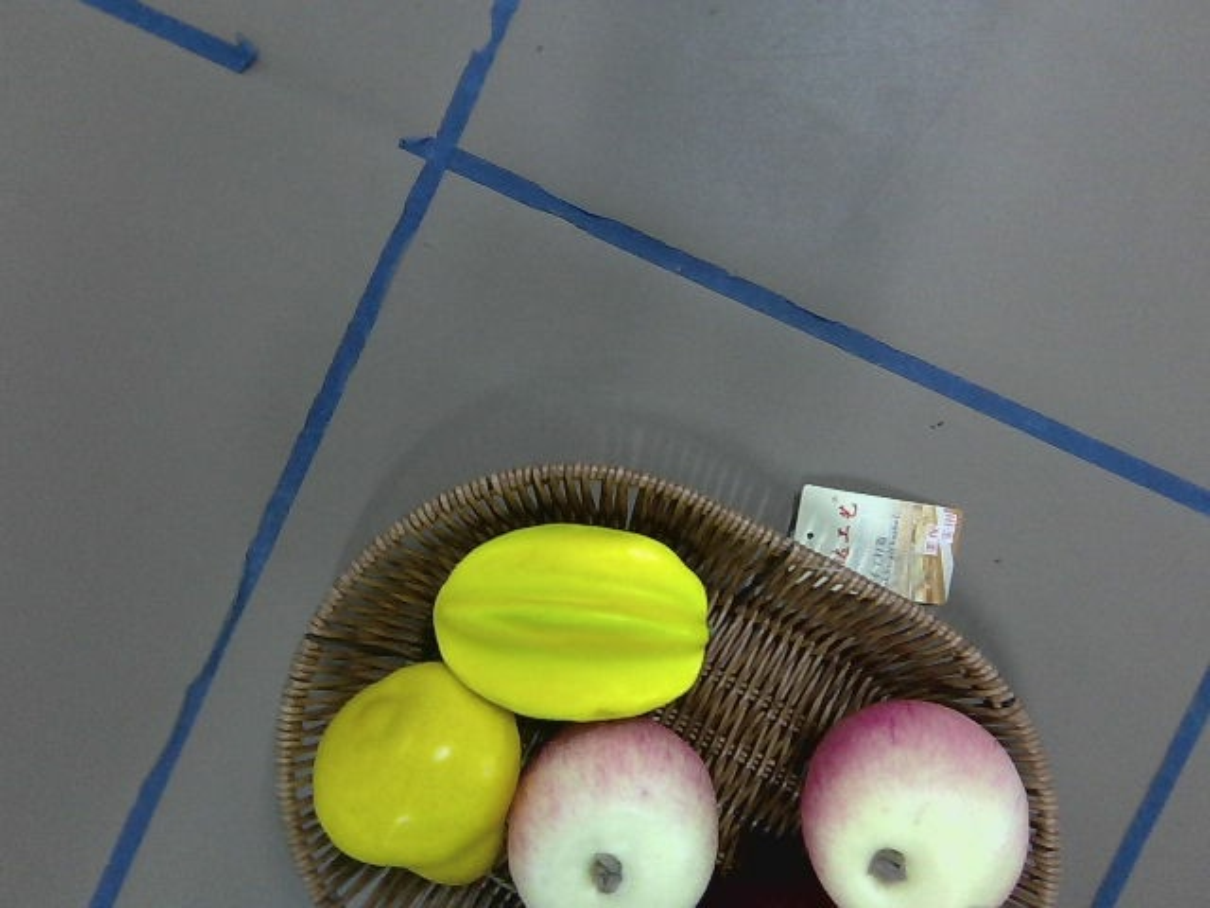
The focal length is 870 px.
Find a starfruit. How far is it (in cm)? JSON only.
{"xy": [573, 623], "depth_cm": 31.1}
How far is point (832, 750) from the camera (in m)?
0.330
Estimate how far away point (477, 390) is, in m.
0.378
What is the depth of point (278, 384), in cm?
37.9
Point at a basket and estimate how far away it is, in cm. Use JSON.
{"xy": [813, 644], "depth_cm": 37.2}
